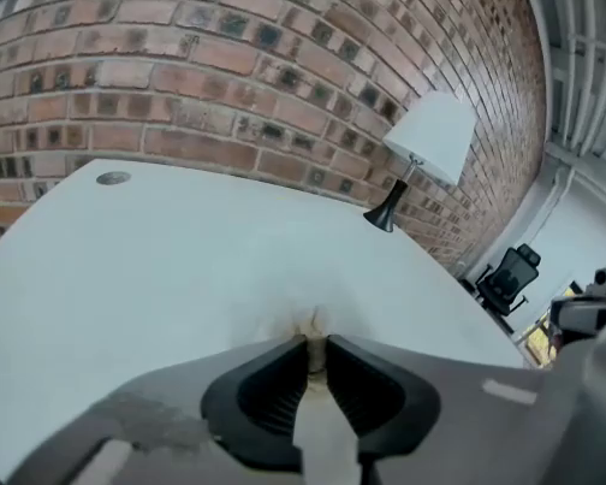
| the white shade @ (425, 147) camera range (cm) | 30 |
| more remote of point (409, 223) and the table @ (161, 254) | point (409, 223) |
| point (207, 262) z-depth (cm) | 17 |
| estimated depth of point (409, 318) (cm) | 21 |
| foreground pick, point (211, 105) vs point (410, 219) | point (211, 105) |
